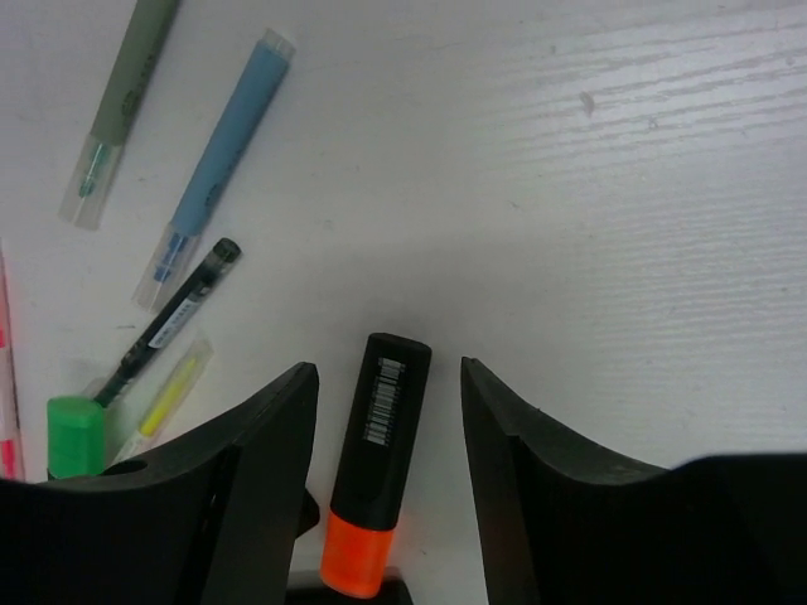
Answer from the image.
**Question:** Figure out the length of the blue-grey pen at 267,66. A rough figure will do. Use a full sentence.
**Answer:** The maximum extent of the blue-grey pen at 267,66 is roughly 12 cm.

**Question:** Which one's further back, the blue-grey pen at 267,66 or the pale yellow pen at 189,368? Use a full sentence.
**Answer:** Of the blue-grey pen at 267,66 and the pale yellow pen at 189,368, the more remote from the camera is the pale yellow pen.

**Question:** For this image, determine the depth of the green-capped highlighter. A rough figure will do. Use a full sentence.
**Answer:** From the viewpoint of this photo, the green-capped highlighter is 21 cm away.

**Question:** Ranking the pink pen at 9,427 and the black pen at 225,252 by distance from the camera, which comes out farther? Use a full sentence.
**Answer:** Out of the pink pen at 9,427 and the black pen at 225,252, the one further from the camera is the pink pen.

